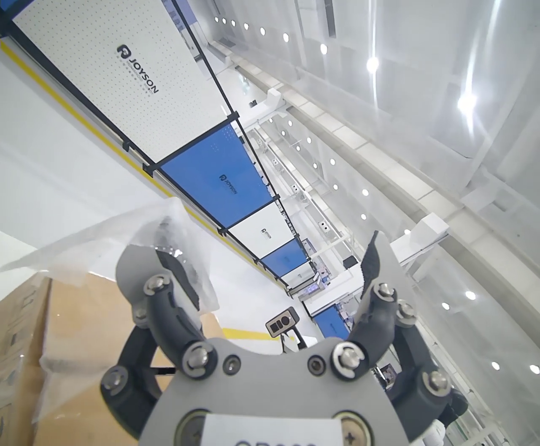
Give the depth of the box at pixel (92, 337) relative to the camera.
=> Approx. 0.20 meters
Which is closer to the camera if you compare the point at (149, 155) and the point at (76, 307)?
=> The point at (76, 307)
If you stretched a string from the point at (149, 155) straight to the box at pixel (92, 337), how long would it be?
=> Approx. 2.36 meters
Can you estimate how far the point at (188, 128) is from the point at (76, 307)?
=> Approx. 2.25 meters
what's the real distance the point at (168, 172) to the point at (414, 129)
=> Approx. 7.64 meters
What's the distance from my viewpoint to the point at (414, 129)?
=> Approx. 6.48 meters
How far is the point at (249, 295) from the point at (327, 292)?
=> Approx. 4.48 meters
